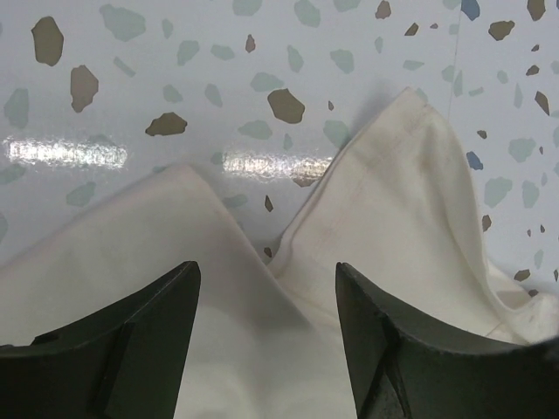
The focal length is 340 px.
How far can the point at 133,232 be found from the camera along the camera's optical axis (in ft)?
0.55

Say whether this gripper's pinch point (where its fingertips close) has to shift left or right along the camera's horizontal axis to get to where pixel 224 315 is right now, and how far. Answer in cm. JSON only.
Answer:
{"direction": "left", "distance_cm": 2.5}

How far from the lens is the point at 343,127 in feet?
0.62

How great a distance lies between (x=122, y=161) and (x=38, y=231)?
5.0 centimetres

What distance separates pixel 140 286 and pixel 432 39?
213 millimetres

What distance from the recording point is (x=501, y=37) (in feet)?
0.68

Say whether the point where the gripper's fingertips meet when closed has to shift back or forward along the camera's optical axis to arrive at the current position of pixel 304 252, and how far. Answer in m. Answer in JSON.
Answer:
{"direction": "forward", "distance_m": 0.045}

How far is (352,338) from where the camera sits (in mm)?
114

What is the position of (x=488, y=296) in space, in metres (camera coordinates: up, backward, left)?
(-0.057, -0.230, -0.139)

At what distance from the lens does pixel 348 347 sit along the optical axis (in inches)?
4.69

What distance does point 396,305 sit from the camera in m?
0.09

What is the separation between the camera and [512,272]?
0.769ft

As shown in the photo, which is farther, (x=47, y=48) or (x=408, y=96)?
(x=408, y=96)

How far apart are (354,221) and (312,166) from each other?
41mm

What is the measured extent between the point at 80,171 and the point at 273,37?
0.381ft

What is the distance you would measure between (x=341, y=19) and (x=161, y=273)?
165mm

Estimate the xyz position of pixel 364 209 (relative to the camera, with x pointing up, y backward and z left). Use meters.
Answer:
(0.002, -0.198, -0.046)

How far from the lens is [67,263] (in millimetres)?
163

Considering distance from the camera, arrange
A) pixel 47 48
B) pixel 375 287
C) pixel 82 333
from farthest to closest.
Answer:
pixel 47 48
pixel 375 287
pixel 82 333

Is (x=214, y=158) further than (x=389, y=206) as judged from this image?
No

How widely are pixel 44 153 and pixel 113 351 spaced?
0.12 m

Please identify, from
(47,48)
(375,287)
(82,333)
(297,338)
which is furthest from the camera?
(297,338)

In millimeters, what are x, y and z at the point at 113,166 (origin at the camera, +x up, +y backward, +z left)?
(22, -163, 82)

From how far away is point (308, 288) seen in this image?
196 millimetres

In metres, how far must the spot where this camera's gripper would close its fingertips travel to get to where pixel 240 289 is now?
0.04

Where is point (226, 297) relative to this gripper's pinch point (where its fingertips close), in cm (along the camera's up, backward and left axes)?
(-2.2, -3.7, 2.4)
